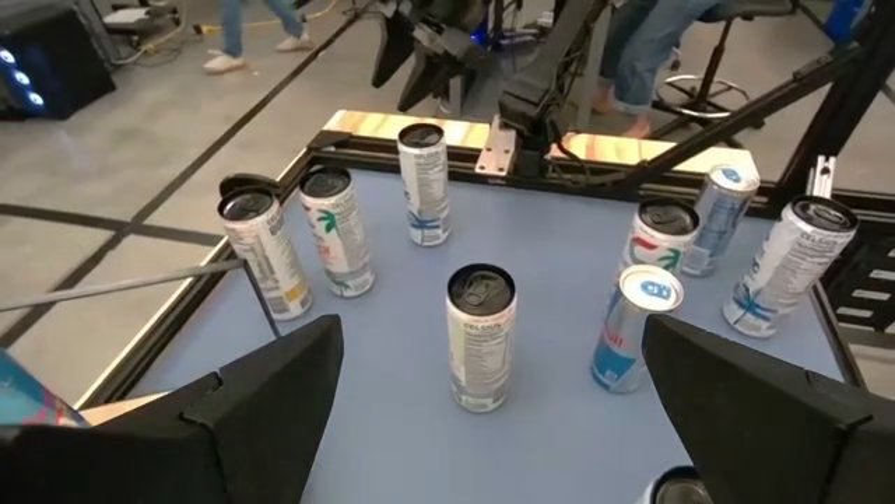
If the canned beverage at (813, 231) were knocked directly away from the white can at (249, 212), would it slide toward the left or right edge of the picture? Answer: Right
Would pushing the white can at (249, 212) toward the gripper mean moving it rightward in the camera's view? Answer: Yes
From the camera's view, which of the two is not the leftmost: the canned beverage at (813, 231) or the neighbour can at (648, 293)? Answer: The canned beverage
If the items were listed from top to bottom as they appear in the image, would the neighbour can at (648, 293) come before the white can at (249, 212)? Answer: No
